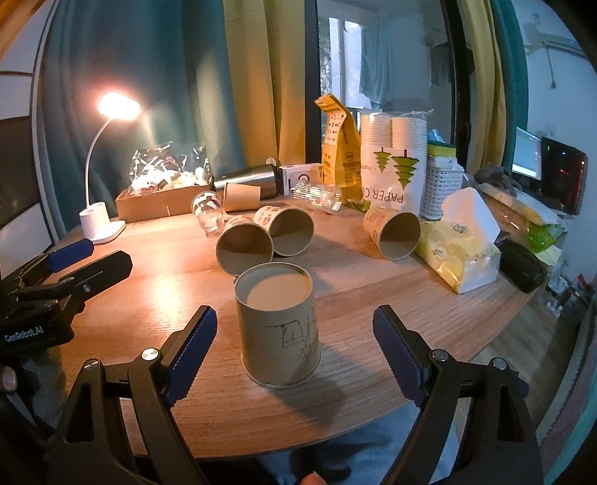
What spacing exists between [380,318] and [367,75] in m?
2.000

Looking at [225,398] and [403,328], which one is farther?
[225,398]

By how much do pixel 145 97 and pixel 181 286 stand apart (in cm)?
53.1

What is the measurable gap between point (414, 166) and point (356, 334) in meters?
0.330

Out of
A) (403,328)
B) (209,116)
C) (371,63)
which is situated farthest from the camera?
(371,63)

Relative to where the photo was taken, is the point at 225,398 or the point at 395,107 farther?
the point at 395,107

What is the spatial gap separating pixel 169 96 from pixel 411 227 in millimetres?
656

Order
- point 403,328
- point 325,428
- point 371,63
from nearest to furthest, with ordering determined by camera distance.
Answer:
point 403,328 < point 325,428 < point 371,63

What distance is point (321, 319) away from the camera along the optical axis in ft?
0.739

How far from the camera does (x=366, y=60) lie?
1382mm

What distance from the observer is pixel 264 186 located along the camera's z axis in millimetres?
550

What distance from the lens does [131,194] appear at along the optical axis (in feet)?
1.464

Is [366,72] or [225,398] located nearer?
[225,398]

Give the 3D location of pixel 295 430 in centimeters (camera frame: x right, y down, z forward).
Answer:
(-0.2, 13.3, 12.3)

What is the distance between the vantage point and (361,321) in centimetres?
21.8

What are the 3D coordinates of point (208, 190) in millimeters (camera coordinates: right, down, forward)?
(-215, -126, 516)

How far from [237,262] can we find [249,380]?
17.0 cm

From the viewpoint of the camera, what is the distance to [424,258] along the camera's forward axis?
30.9cm

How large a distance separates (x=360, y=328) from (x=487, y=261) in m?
0.198

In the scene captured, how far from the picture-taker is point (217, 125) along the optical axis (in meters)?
0.492

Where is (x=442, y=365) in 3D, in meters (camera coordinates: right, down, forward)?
(0.052, 0.044, 0.062)

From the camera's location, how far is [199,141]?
1.880ft

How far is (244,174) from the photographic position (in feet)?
1.798
